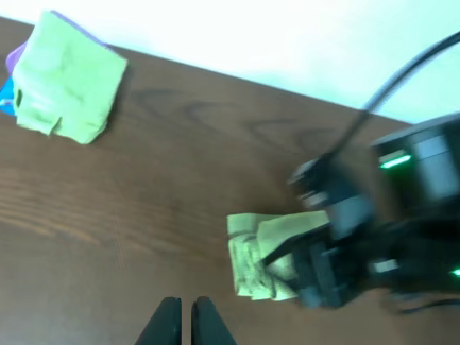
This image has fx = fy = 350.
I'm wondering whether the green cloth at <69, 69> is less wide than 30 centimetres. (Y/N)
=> Y
